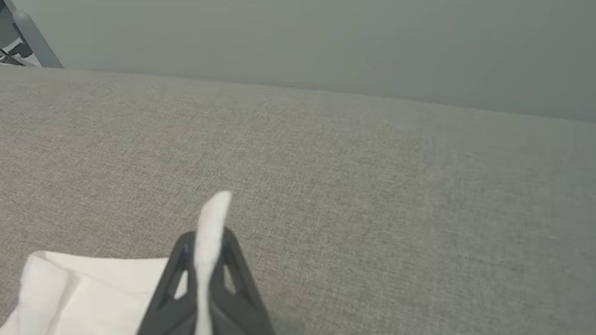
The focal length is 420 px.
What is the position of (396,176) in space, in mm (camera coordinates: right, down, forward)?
(45, 4, 214)

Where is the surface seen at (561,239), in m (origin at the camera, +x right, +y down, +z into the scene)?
(0.100, 0.028, 0.189)

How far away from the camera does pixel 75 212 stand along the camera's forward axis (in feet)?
0.667

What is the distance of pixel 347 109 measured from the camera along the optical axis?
0.835 ft

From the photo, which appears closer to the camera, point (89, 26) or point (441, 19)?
point (441, 19)

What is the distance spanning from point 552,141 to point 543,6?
0.228m

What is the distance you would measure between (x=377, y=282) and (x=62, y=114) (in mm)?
232

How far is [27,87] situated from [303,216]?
25.8cm

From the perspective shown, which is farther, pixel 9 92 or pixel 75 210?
pixel 9 92

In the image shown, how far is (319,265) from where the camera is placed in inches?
7.05

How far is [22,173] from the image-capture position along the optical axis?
22.8 centimetres

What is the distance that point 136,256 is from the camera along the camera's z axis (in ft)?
0.595

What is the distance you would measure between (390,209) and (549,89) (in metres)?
0.344

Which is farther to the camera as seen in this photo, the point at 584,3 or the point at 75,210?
the point at 584,3

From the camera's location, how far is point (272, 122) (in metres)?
0.249

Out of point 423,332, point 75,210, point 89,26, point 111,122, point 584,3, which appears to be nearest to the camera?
point 423,332

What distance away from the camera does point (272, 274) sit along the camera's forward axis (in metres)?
0.176

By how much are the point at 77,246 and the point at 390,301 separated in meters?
0.139

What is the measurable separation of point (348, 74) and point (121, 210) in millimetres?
374

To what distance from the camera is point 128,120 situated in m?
0.260

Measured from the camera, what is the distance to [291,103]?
0.261 meters

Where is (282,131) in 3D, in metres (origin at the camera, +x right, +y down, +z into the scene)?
(-0.009, -0.020, 0.241)

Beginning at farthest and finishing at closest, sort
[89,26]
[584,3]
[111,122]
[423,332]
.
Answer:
[89,26] > [584,3] > [111,122] > [423,332]
